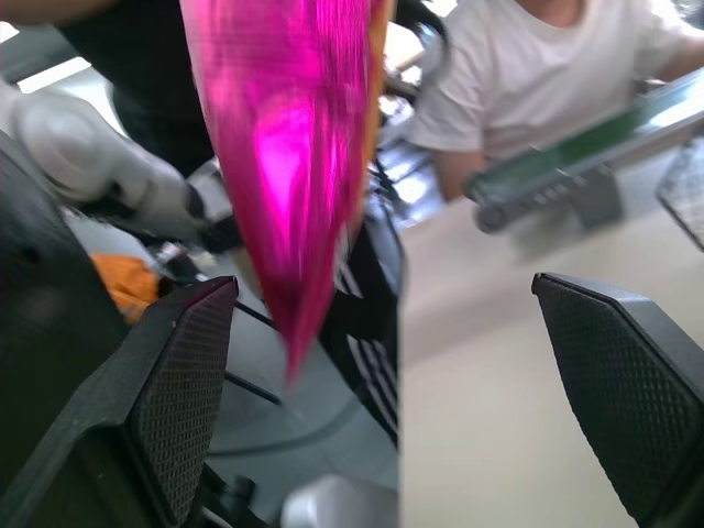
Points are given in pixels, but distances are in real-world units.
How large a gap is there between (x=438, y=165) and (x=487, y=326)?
473 millimetres

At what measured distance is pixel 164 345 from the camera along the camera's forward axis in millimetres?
66

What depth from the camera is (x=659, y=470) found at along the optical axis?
0.063m

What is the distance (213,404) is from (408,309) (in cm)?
41.0

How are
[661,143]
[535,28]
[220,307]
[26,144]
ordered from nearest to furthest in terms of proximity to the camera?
[220,307], [26,144], [661,143], [535,28]

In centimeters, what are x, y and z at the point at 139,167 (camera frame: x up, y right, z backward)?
(6.6, -14.7, -30.9)

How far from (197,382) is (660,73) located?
1058mm

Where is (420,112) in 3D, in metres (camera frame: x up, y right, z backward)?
(0.265, 0.134, -0.781)

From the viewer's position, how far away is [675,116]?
39.4cm

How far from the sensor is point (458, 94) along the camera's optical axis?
29.93 inches

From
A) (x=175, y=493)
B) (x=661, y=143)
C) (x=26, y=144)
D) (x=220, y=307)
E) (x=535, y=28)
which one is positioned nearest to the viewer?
(x=175, y=493)

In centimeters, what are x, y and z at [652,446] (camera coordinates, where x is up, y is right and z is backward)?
(-2.8, 4.6, -6.5)

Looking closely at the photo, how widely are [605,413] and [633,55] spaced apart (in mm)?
978

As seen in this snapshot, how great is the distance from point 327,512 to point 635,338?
39.2 cm

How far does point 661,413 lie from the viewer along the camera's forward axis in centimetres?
6.3

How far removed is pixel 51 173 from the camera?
257 millimetres

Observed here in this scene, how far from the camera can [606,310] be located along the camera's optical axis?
0.075m

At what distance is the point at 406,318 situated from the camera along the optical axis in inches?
18.54

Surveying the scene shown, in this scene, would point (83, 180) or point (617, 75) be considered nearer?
point (83, 180)

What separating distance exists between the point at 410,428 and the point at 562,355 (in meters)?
0.282

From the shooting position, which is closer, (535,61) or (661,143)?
(661,143)

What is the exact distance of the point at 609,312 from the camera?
74 millimetres

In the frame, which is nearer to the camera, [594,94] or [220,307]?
[220,307]
